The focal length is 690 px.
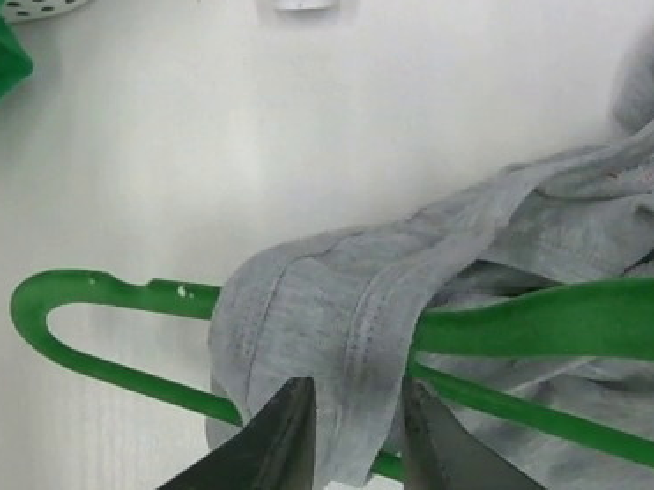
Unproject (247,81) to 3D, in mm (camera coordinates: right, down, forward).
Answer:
(-37, -75, 329)

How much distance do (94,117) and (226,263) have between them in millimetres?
93

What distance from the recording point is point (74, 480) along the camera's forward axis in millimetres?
301

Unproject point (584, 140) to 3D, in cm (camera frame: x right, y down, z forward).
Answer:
(11.8, -4.8, 31.7)

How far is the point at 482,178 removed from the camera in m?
0.316

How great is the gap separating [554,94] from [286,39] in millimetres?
127

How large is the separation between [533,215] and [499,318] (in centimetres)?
13.1

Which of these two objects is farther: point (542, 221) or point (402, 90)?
point (402, 90)

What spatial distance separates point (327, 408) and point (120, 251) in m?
0.184

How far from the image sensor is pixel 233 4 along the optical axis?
33.6 centimetres

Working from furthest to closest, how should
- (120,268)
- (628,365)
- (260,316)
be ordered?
1. (120,268)
2. (628,365)
3. (260,316)

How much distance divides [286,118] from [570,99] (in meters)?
0.131

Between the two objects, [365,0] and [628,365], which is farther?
[365,0]

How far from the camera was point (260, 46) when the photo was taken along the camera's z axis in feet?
1.088

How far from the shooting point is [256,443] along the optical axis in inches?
4.01

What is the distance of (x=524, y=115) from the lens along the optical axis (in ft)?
1.051

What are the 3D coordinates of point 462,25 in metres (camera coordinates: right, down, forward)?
(0.064, -0.102, 0.329)

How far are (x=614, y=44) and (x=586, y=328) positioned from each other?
231 mm

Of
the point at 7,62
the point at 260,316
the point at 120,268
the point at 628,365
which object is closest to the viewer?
the point at 260,316

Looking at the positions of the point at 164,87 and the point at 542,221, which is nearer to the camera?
the point at 542,221

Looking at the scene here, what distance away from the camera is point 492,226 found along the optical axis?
24.5 cm

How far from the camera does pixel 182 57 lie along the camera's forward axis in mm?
332

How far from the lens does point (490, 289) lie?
0.264 m
